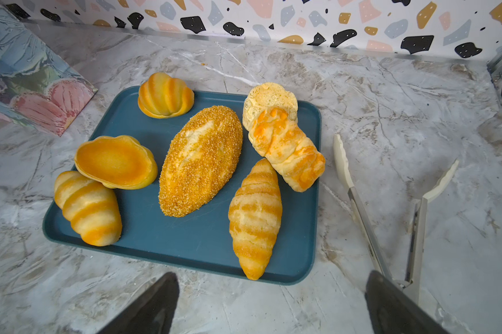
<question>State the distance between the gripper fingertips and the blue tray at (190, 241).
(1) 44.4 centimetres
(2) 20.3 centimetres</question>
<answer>2</answer>
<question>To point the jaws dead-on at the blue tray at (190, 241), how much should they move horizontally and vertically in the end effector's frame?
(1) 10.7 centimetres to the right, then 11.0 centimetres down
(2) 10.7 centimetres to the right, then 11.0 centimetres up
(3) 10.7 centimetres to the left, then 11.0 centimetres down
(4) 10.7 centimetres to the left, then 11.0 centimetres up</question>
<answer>3</answer>
